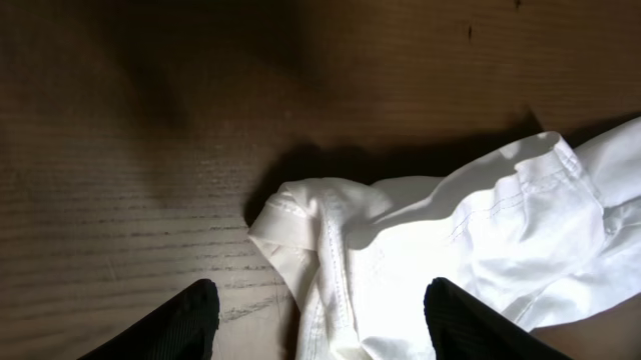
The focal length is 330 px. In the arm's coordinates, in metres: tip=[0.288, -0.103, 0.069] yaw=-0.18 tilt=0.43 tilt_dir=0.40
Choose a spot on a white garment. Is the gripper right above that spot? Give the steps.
White garment: pixel (519, 228)
Spot straight below the gripper: (270, 221)
Offset right in the image ≈ 0.146 m
Offset up in the image ≈ -0.015 m
Image right, in the arm's axes = (cos(yaw), sin(yaw)) = (cos(-0.18), sin(-0.18)) = (0.984, -0.179)
Image up, in the arm's axes = (-sin(yaw), cos(yaw)) = (0.179, 0.984)
Move = offset right × image right + offset up × image up = 0.146 × (0.984, -0.179) + (-0.015) × (0.179, 0.984) = (0.141, -0.041) m
Target = tip + move = (0.288, -0.103) + (0.141, -0.041) = (0.429, -0.144) m
Length of the move = √(0.141² + (-0.041)²) = 0.147 m
Lined up (within 0.02 m)? 0.147 ≥ 0.02, so no
